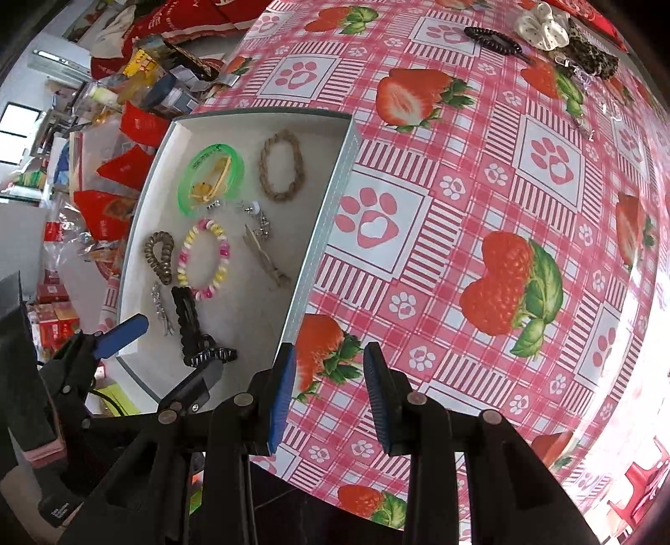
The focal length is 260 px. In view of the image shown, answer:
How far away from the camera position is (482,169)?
155 mm

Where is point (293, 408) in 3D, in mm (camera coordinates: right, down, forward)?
(-30, 105, 202)

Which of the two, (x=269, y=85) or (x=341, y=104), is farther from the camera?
(x=269, y=85)

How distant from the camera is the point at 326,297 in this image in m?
0.19

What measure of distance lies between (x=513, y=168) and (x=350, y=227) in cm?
14.3

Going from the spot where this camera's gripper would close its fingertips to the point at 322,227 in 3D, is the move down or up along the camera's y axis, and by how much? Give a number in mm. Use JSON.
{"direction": "up", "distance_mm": 75}

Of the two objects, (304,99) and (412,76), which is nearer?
(412,76)

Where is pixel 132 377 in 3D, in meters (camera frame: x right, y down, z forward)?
(-0.223, 0.104, 0.218)

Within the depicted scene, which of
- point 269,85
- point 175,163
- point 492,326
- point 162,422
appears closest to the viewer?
point 162,422

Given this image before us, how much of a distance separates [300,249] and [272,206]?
4.4cm

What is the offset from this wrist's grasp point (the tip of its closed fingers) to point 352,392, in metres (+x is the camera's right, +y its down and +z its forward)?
(0.018, 0.046, 0.058)

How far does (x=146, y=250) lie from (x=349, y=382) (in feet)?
0.78

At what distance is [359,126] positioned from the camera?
182mm

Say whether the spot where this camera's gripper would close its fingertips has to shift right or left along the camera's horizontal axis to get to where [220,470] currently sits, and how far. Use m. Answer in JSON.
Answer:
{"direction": "left", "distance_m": 0.028}

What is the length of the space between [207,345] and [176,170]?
0.654ft

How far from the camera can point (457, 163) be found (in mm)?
161

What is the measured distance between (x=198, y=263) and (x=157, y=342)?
0.12 metres

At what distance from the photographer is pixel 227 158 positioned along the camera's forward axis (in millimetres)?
202

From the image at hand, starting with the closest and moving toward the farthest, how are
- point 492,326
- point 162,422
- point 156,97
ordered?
point 162,422, point 492,326, point 156,97

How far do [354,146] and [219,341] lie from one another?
0.20 m

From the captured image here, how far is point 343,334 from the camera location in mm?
187

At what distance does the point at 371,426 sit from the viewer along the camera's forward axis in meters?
0.18

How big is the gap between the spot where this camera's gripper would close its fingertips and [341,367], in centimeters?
6.5

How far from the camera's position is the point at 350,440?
0.19 m

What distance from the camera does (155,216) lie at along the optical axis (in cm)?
23.7

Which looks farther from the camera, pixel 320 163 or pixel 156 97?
pixel 156 97

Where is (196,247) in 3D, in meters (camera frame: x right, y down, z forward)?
(-0.124, -0.037, 0.219)
